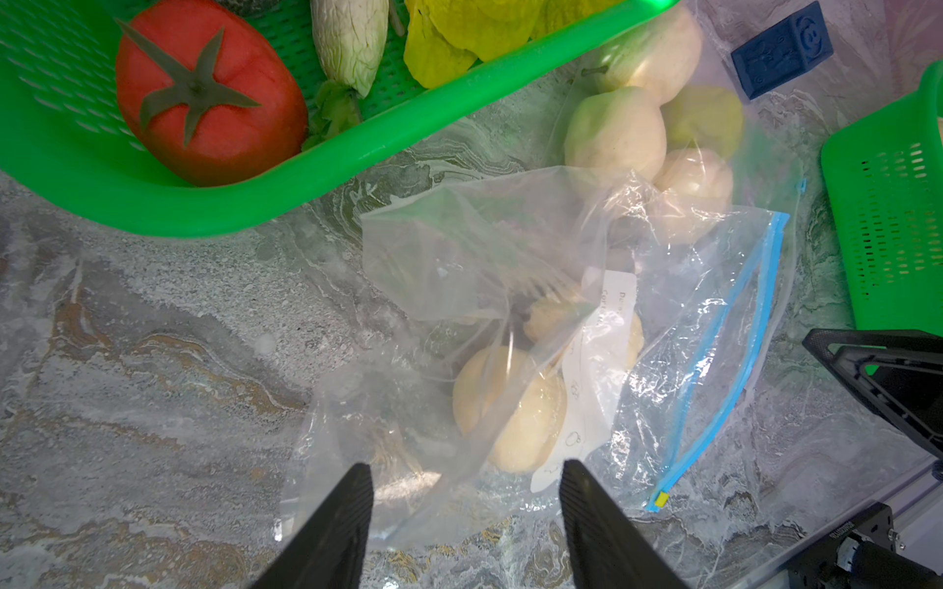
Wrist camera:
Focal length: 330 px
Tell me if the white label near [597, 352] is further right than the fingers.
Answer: Yes
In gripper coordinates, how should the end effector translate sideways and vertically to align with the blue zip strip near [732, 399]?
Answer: Shift 11 inches right and 6 inches down.
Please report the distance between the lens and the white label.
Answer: It's 8 inches away.
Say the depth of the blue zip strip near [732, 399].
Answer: I'd say 13 inches.
